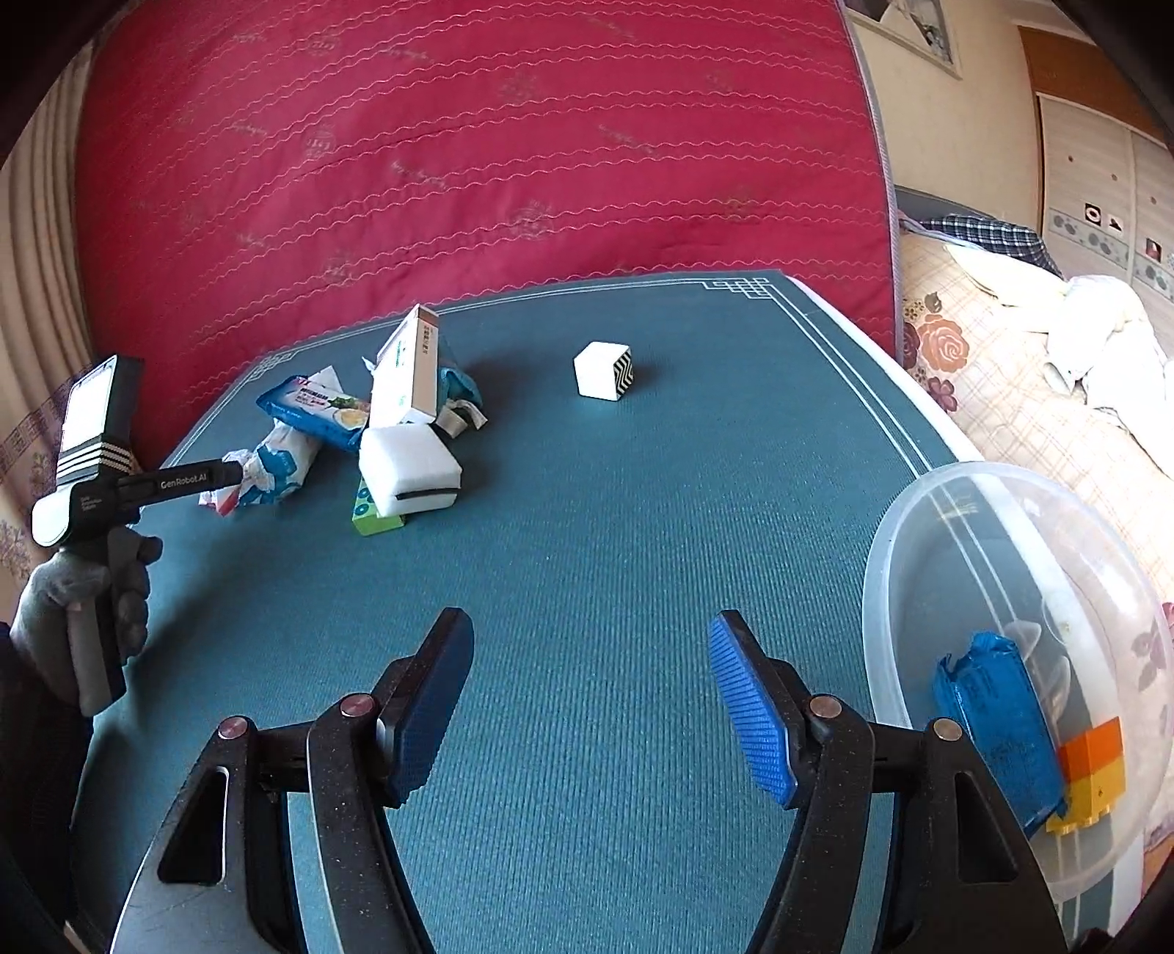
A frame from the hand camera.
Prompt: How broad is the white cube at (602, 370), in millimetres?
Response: around 41 millimetres

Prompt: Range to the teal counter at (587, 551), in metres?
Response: around 0.221 metres

